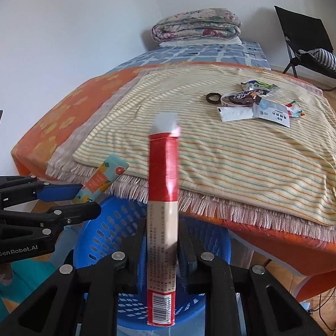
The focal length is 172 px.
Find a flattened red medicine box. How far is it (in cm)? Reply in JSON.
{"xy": [163, 207], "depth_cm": 9.4}
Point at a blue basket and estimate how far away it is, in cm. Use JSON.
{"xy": [107, 230], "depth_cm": 33.3}
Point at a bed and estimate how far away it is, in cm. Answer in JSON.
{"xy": [60, 124], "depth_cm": 50.0}
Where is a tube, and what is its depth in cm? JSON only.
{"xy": [102, 181], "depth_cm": 17.4}
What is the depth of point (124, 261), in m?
0.072
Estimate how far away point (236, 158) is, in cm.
22.5
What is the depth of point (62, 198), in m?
0.175
